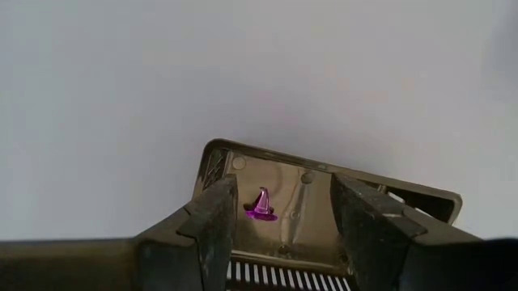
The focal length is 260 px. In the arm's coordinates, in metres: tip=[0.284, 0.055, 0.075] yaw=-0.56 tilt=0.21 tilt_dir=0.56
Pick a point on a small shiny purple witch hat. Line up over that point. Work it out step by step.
Small shiny purple witch hat: at (260, 211)
Where the gripper would land: (263, 154)
Gap right in the picture: about -0.003 m
Gap up in the picture: about -0.041 m
Picture right, in the arm's axes = (cos(yaw), sin(yaw)) = (cos(-0.56), sin(-0.56)) = (0.847, -0.531)
Picture up, in the arm's axes = (-sin(yaw), cos(yaw)) = (0.531, 0.847)
Move = gap right * picture right + gap up * picture up = -0.003 * (0.847, -0.531) + (-0.041) * (0.531, 0.847) = (-0.024, -0.033) m
Target = tip + move = (0.284, 0.055) + (-0.024, -0.033) = (0.260, 0.022) m
Length of the move = sqrt((-0.024)^2 + (-0.033)^2) = 0.041 m
Lined up to begin with (within 0.02 m)? 0.041 >= 0.02, so no
